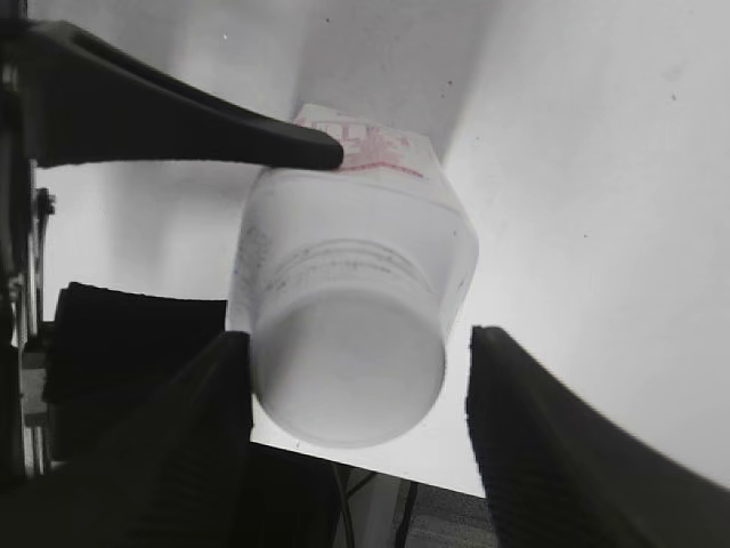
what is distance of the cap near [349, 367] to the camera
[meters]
0.107 m
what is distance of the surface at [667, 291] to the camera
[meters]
0.242 m
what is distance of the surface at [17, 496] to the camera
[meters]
0.065 m
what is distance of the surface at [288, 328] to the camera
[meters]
0.105 m
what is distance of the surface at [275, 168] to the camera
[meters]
0.135 m
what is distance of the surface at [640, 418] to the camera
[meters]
0.270 m
